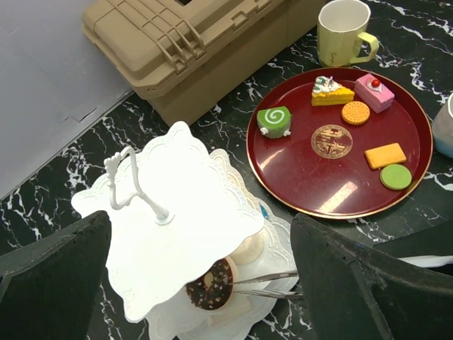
gripper advance needed to reach the chocolate donut ... 0.053 m
the dark red tray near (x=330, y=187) fingertip range ... 0.441 m
